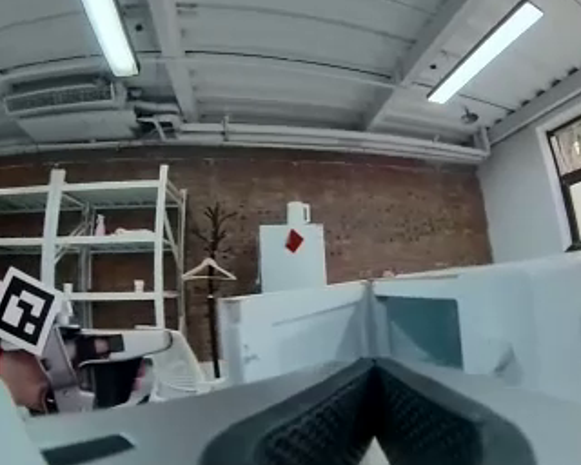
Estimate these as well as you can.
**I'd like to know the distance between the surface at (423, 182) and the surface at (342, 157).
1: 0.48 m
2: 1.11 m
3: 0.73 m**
2

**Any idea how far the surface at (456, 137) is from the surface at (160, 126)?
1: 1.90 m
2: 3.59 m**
2

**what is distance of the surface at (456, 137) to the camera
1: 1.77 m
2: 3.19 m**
2

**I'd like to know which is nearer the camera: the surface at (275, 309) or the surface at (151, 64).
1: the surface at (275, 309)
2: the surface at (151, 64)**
1

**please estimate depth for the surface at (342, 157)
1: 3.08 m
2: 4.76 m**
1

